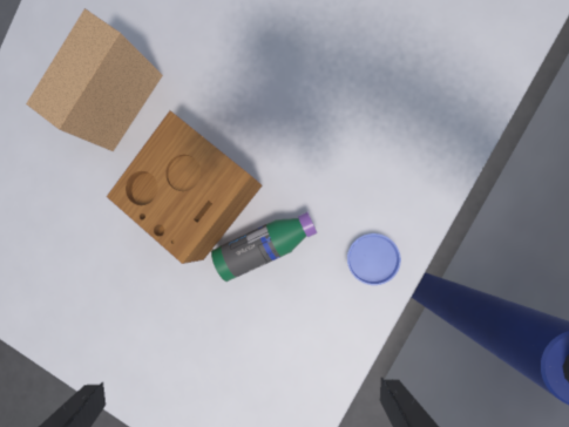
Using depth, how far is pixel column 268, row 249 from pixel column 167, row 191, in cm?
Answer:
13.9 cm
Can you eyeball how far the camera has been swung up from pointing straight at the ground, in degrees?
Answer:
8 degrees
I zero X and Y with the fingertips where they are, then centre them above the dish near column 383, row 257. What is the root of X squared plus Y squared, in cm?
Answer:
9.2 cm
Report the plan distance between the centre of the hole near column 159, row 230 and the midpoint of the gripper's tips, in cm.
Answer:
17.9 cm
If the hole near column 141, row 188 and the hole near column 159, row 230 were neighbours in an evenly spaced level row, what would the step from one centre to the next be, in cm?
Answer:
5.6 cm
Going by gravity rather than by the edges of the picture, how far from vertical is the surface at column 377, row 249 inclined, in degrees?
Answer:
90 degrees
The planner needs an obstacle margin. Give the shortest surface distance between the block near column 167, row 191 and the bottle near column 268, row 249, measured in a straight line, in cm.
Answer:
0.7 cm
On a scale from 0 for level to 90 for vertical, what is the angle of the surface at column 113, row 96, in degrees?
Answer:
90 degrees
